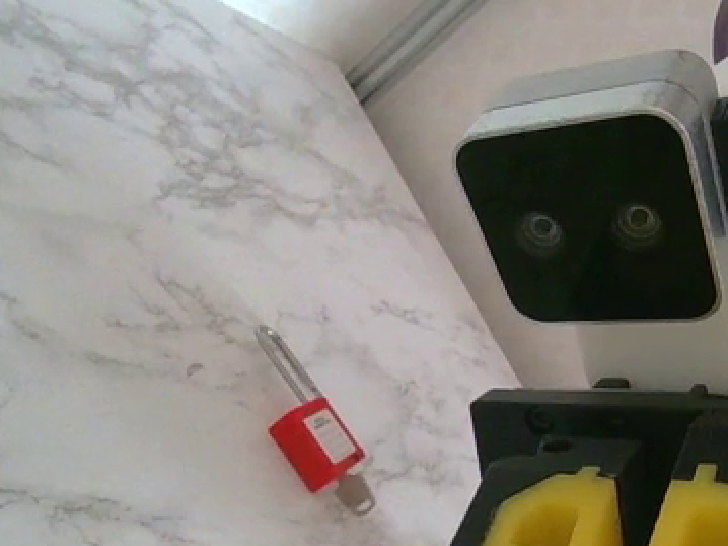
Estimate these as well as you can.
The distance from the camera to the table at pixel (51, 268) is 16.2 inches.
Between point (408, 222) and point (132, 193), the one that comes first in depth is point (132, 193).
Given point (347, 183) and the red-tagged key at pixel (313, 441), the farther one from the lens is point (347, 183).
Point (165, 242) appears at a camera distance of 19.4 inches.
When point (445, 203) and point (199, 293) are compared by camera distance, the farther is point (445, 203).
